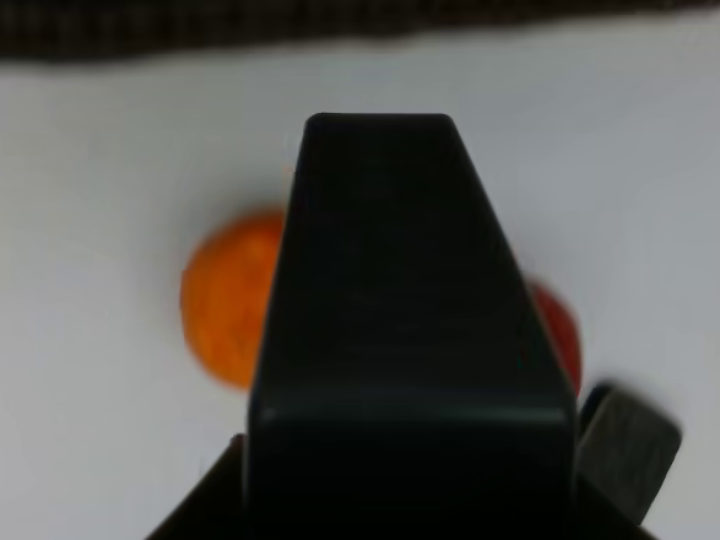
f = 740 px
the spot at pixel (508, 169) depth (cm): 38
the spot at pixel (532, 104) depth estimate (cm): 37
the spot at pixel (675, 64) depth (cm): 39
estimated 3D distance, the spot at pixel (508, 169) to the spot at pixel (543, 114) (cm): 3
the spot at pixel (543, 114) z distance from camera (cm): 38
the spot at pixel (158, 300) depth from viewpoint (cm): 35
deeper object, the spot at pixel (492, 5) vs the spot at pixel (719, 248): spot at pixel (719, 248)
